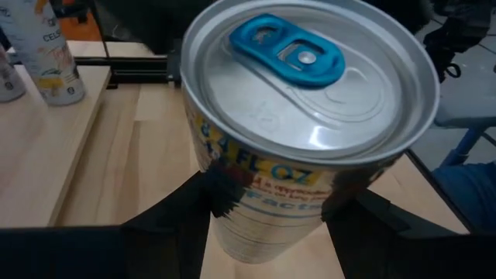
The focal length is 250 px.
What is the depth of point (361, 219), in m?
0.075
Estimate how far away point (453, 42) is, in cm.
58.4
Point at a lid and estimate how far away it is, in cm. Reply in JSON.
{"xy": [300, 87], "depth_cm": 5.1}
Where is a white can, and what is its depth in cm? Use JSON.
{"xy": [12, 88], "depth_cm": 36.2}
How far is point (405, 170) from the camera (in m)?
0.420
